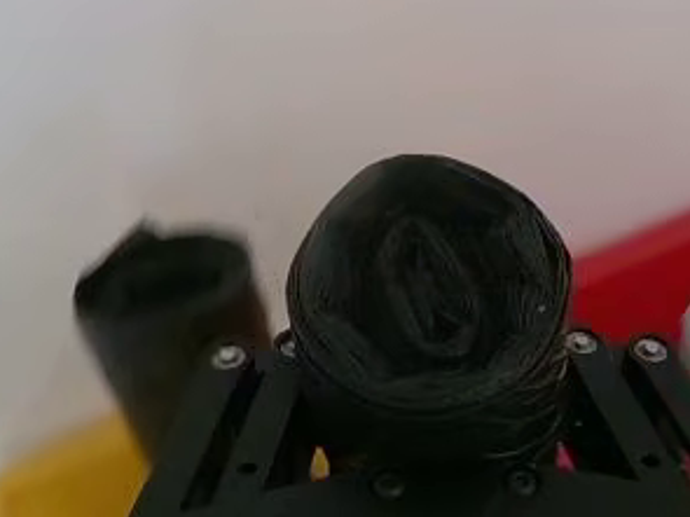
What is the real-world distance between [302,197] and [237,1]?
80mm

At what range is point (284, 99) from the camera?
0.309 m

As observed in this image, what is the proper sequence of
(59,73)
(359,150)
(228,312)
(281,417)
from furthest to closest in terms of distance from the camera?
(359,150), (59,73), (228,312), (281,417)

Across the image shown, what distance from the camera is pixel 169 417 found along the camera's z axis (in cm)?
25.5

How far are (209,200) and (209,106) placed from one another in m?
0.036

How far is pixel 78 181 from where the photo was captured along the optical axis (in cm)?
30.5

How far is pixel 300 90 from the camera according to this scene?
1.013 ft

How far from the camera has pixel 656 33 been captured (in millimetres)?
352

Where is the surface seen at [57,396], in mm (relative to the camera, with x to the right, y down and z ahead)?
(-106, 51, 353)

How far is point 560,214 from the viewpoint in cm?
37.9

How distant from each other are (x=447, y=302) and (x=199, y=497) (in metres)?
0.046

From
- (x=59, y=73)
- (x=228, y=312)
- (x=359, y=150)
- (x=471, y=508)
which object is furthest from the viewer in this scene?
(x=359, y=150)

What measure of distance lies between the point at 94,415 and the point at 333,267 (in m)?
0.249

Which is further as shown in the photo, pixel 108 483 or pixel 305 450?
pixel 108 483

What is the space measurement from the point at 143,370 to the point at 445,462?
13.8 cm

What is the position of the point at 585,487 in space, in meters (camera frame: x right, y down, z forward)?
(0.031, 0.029, 0.119)

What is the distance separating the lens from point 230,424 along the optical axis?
150 millimetres

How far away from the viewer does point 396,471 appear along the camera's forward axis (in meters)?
0.125

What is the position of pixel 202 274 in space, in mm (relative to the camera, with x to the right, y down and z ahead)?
(-39, 4, 257)

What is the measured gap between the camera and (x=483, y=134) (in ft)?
1.125

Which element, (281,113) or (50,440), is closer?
(281,113)

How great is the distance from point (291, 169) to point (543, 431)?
0.207 m

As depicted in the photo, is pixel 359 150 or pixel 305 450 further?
pixel 359 150
